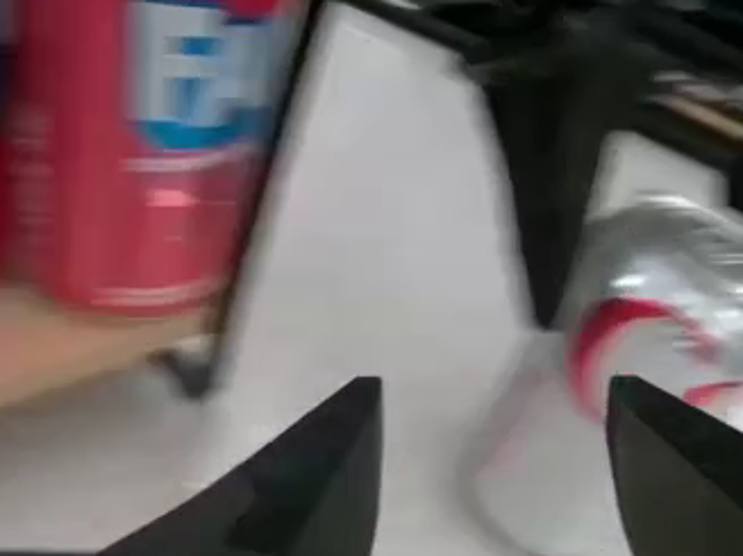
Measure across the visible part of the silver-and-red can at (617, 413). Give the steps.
Physical size ≈ 13.2 cm
Edge pixels: (542, 555), (726, 211)
Apparent size = √((726 − 542)² + (555 − 211)²) = 390 px
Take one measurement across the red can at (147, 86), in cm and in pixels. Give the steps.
Physical size ≈ 5.7 cm
Edge pixels: (21, 82), (270, 91)
Apparent size = √((270 − 21)² + (91 − 82)²) = 249 px
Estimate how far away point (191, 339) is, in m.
0.24
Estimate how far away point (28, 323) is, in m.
0.20
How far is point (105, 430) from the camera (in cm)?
24.2
